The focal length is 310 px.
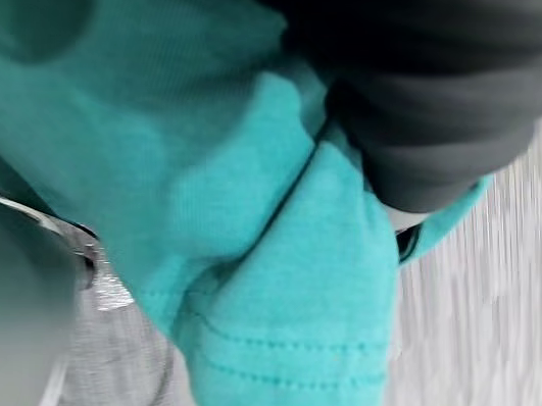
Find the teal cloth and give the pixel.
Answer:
(282, 305)

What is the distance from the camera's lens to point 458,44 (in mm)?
65

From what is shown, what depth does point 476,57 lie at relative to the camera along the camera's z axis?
67mm

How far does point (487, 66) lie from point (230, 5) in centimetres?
6.5

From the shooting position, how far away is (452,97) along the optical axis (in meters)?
0.073

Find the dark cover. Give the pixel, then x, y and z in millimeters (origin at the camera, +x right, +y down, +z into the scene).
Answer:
(426,101), at (37, -24, 75)

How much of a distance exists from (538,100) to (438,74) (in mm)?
52

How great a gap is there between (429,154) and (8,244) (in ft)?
0.547

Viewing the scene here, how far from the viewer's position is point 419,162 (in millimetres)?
82

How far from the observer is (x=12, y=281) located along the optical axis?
130 mm

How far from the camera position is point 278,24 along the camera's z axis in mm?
88

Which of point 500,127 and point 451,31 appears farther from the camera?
point 500,127

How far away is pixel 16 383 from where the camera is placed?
0.116 metres

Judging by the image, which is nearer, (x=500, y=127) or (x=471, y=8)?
(x=471, y=8)

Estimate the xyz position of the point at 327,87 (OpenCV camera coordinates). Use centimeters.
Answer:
(1.5, -3.1, 8.5)

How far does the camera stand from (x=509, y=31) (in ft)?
0.201

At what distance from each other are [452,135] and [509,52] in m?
0.020

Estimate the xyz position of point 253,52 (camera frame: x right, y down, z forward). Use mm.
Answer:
(-5, -40, 86)
